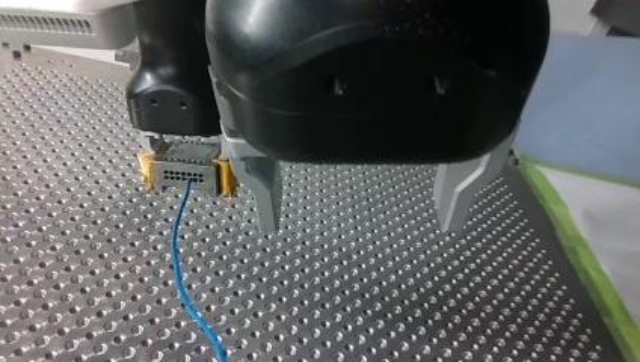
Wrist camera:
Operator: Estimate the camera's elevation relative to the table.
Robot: 32.0 cm
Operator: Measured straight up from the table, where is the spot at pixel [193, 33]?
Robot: 22.6 cm
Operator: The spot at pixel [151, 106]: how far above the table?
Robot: 17.7 cm
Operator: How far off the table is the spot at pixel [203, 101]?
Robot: 18.8 cm
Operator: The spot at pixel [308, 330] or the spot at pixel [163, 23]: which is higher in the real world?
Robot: the spot at pixel [163, 23]
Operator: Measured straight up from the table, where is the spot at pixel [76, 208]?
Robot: 0.0 cm
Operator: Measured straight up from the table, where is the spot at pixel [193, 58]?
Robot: 21.1 cm
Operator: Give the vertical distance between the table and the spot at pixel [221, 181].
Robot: 12.5 cm
